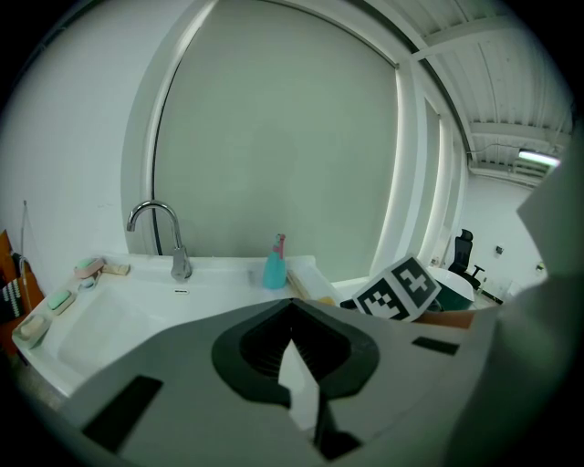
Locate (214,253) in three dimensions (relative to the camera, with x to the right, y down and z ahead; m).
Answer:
(-0.398, 0.103, 0.654)

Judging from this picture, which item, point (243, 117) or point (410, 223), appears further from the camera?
point (410, 223)

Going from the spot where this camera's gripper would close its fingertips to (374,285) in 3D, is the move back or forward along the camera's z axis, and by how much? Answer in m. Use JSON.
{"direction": "forward", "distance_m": 0.035}

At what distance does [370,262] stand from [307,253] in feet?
2.098

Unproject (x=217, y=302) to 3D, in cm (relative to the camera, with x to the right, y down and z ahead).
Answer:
(-24.1, 22.5, 38.8)

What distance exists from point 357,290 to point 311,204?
804 millimetres

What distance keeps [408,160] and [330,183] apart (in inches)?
27.40

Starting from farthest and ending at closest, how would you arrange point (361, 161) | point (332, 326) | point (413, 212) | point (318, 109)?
point (413, 212) → point (361, 161) → point (318, 109) → point (332, 326)

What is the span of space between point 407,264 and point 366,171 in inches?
33.87

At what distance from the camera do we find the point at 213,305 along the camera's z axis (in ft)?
1.258

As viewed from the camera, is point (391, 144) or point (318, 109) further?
point (391, 144)

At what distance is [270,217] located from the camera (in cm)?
69.1

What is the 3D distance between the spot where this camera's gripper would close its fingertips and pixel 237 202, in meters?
0.605

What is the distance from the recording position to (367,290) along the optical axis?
0.497 feet

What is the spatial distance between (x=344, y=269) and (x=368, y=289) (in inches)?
36.56

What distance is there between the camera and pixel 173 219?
1.047 ft

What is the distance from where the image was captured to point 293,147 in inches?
24.11

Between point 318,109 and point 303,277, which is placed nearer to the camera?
point 303,277

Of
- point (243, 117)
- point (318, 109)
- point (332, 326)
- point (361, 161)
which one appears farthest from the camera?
point (361, 161)

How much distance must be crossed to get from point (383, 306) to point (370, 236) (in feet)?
3.242

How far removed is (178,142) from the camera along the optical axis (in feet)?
1.442

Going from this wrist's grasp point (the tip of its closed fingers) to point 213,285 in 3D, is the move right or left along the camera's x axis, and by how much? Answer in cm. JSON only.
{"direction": "left", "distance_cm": 26.2}

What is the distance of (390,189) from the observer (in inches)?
35.69

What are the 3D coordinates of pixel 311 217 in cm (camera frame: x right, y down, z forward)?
(11.1, -8.8, 76.6)

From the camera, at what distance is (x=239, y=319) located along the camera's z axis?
0.074 meters

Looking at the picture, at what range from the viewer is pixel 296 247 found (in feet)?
2.623

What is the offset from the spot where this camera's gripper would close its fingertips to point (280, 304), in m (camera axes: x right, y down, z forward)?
(-0.017, 0.001, -0.012)
